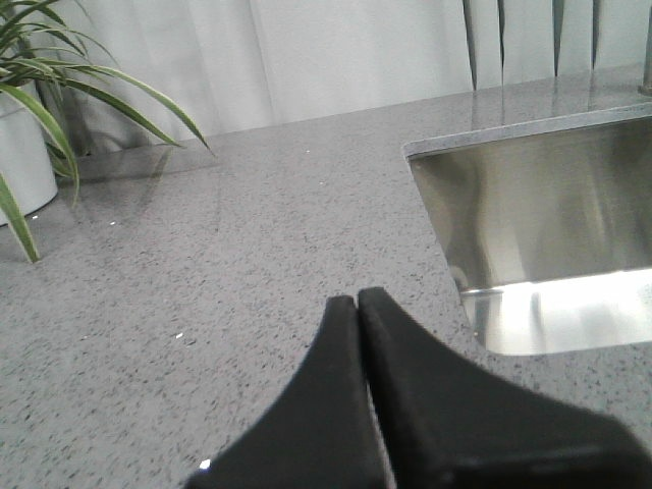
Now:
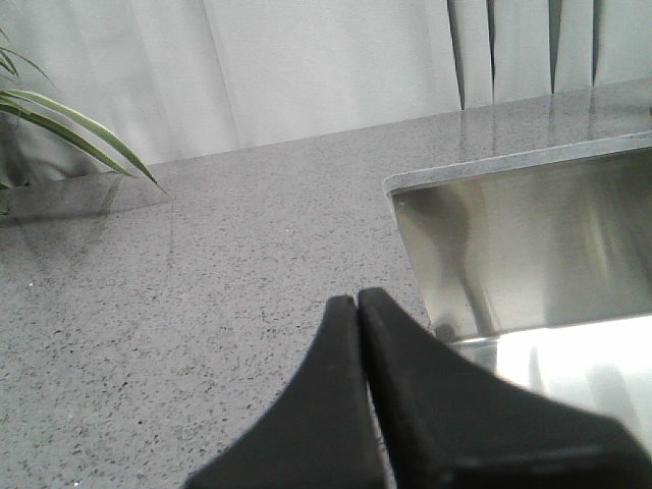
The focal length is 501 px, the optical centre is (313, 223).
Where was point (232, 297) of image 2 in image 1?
[279, 228]
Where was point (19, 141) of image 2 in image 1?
[85, 116]
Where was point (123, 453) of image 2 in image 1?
[208, 317]
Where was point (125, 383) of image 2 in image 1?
[202, 279]
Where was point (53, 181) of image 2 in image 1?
[111, 152]
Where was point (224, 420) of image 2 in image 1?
[281, 298]
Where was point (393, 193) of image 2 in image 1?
[411, 157]
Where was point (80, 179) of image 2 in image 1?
[136, 150]
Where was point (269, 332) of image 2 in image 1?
[311, 248]
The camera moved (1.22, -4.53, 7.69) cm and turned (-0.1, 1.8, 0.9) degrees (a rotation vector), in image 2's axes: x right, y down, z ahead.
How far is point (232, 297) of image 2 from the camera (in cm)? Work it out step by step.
Match in image 1: (279, 228)
Lens distortion: small
Corrected for the turn = (279, 228) rotated by (0.1, -1.8, -0.9) degrees = (263, 228)
Shift in y = 228 − 297 = -69 px
Pixels from centre = 228 − 223 = 5 px
Depth = (focal length × move down − pixels from centre × move ahead) ÷ shift = (501 × (-4.53) − 5 × 7.69) ÷ (-69) = (-2269.53 − 38.45) ÷ (-69) = -2307.98 ÷ (-69) = 33.4 cm
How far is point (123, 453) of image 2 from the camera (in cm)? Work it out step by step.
Match in image 1: (208, 317)
Lens distortion: small
Corrected for the turn = (208, 317) rotated by (0.1, -1.8, -0.9) degrees = (193, 319)
Shift in y = 319 − 453 = -134 px
Pixels from centre = 319 − 223 = 96 px
Depth = (focal length × move down − pixels from centre × move ahead) ÷ shift = (501 × (-4.53) − 96 × 7.69) ÷ (-134) = (-2269.53 − 738.24) ÷ (-134) = -3007.77 ÷ (-134) = 22.4 cm
